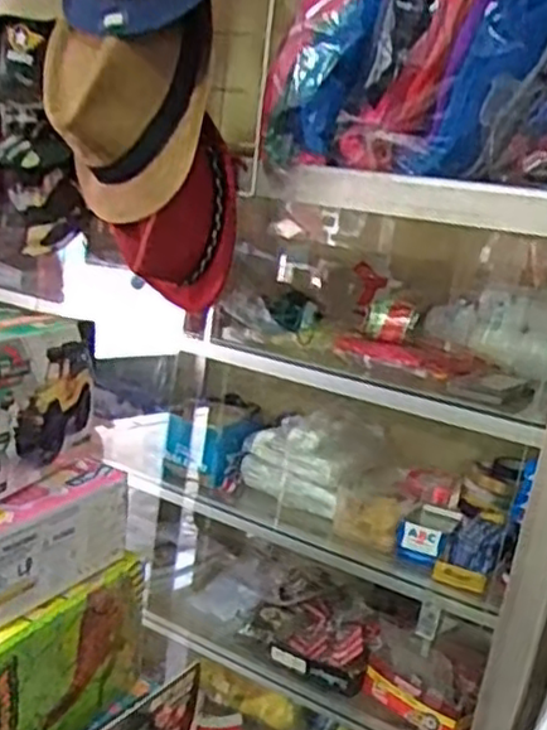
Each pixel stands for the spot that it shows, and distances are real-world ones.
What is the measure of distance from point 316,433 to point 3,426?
28.37 inches

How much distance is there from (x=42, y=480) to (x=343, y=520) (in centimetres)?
65.1

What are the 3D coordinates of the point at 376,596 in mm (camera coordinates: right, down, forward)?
(176, 397, 1333)

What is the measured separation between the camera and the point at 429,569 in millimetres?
984

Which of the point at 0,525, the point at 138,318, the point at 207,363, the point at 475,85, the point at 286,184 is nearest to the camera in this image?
the point at 0,525

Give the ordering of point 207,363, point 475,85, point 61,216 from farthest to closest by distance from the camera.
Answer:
1. point 207,363
2. point 61,216
3. point 475,85

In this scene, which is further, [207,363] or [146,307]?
[146,307]

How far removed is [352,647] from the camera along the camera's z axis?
110.7 cm

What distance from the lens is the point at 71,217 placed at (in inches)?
44.92

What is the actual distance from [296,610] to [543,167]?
2.347 ft

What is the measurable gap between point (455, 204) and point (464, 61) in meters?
0.133

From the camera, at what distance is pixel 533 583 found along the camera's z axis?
0.843 meters

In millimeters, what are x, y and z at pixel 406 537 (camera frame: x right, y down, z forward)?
(170, 221, 1006)

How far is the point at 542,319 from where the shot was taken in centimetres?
112.3

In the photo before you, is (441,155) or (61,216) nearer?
(441,155)

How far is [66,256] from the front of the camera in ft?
5.509

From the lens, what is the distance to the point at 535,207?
839 millimetres

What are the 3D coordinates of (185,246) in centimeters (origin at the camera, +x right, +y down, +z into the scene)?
(-10.7, -13.9, 103.6)

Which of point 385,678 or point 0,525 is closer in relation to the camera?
point 0,525

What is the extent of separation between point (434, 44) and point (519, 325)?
40.7 cm

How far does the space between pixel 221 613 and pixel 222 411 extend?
584mm

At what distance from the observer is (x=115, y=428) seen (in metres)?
2.863

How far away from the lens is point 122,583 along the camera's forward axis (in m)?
0.500
